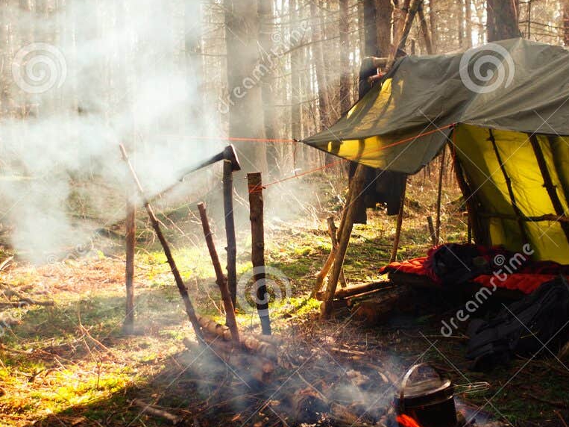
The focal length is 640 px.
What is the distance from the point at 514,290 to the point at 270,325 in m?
2.56

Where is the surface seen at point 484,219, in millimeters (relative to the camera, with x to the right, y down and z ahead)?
(2754, 88, 8476)

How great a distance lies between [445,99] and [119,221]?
7003 millimetres

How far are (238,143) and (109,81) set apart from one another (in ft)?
41.4

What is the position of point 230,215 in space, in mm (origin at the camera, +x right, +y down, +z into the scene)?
(-465, 13, 5898)

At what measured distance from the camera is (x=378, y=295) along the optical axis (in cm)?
767

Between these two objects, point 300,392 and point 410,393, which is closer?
point 410,393

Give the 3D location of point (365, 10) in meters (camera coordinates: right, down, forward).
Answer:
(1.46, -3.64, 11.23)

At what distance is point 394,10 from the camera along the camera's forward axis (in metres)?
10.7

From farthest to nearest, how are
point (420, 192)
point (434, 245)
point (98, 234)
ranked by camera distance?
point (420, 192) → point (98, 234) → point (434, 245)

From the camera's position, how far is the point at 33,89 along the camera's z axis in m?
24.4

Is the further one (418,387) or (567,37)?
(567,37)

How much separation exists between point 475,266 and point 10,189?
29.2ft

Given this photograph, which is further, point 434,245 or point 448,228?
point 448,228

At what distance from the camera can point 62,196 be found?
12.8 metres

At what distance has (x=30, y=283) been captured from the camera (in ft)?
27.6

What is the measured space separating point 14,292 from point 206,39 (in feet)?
83.6

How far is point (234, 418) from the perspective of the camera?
4.89 meters

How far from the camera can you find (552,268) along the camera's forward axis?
672 centimetres

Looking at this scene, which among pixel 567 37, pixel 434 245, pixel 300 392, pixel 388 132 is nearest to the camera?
pixel 300 392

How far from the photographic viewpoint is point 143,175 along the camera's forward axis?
13.1 m

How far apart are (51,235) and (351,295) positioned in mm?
5218

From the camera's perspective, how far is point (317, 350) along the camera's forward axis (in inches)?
240
